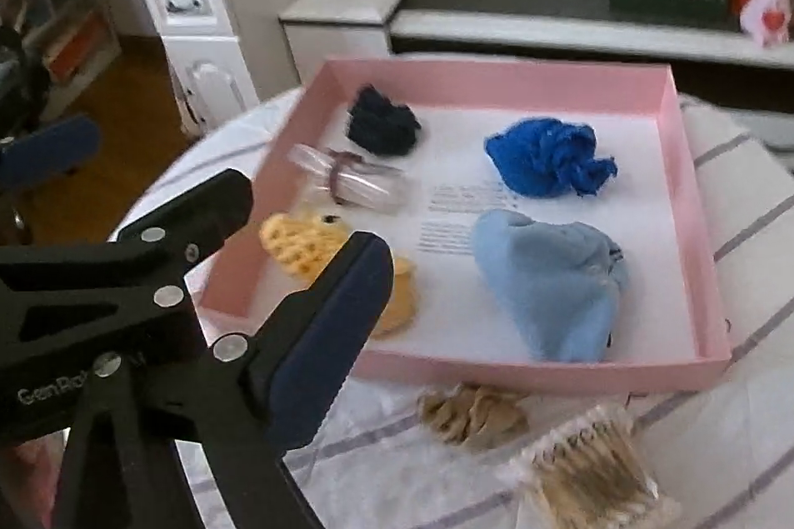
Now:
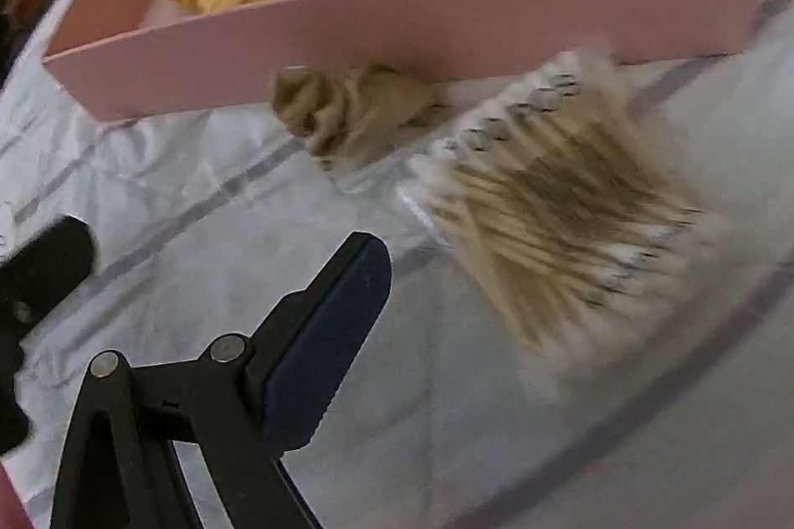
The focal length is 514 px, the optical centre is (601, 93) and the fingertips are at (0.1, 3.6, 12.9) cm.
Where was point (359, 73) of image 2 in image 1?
[476, 403]
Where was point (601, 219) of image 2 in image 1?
[611, 499]
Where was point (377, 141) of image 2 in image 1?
[485, 440]
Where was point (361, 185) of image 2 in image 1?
[467, 454]
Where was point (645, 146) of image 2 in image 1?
[639, 461]
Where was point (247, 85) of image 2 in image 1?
[382, 376]
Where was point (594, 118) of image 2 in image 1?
[613, 447]
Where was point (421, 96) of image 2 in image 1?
[512, 416]
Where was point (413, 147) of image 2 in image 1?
[508, 447]
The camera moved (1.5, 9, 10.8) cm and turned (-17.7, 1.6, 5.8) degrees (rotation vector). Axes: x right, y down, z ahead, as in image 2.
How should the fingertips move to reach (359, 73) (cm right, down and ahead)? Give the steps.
Match in image 1: (476, 403)
Lens distortion: too large to triangulate
Depth: about 13.5 cm
Right of the camera: about -6.9 cm
Down from the camera: about -0.6 cm
Offset = (right, down, depth) - fingertips = (-6.9, -0.6, 13.5) - (0.1, 3.6, 12.9) = (-7.0, -4.2, 0.6) cm
Would the fingertips close on that exact spot? no
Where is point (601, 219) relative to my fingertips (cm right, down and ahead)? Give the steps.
Match in image 1: (611, 499)
Lens distortion: too large to triangulate
Depth: about 11.7 cm
Right of the camera = (x - centre x) * depth / focal length = (601 - 601) * 11.7 / 514 = 0.0 cm
Down from the camera = (y - centre y) * depth / focal length = (219 - 93) * 11.7 / 514 = 2.9 cm
Offset = (right, down, depth) - fingertips = (0.0, 2.9, 11.7) - (0.1, 3.6, 12.9) = (-0.1, -0.7, -1.2) cm
Would the fingertips close on that exact spot? maybe
